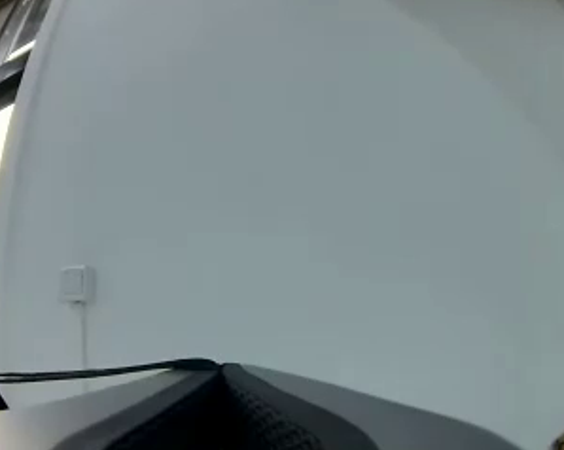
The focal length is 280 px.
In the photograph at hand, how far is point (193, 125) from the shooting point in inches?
26.40

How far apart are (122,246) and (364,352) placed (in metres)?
0.575

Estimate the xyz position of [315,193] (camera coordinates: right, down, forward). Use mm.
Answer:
(71, -66, 616)

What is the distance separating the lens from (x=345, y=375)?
1.714ft

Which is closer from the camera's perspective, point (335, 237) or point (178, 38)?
point (335, 237)

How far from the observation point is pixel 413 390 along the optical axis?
1.678ft

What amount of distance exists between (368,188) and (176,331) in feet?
1.666

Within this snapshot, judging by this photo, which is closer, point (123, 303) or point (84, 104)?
point (123, 303)

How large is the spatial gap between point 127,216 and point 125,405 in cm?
64.4

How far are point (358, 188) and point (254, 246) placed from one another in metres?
0.255

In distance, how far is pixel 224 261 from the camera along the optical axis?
0.584 metres

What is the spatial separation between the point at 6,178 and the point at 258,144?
817 mm

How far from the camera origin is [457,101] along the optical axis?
0.672 metres

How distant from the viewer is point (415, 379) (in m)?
0.517

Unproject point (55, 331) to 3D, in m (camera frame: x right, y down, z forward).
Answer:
(-0.551, 0.277, 0.543)

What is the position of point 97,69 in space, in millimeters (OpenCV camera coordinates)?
(-595, -536, 750)

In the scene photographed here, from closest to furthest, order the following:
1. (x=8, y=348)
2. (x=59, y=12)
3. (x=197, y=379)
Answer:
(x=197, y=379) → (x=8, y=348) → (x=59, y=12)

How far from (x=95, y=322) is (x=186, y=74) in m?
0.705

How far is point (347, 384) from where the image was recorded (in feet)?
1.696

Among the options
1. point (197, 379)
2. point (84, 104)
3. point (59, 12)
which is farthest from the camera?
point (59, 12)

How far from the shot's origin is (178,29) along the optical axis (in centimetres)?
77.2

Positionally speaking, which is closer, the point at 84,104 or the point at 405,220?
the point at 405,220

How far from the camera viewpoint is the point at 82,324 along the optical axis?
550 millimetres
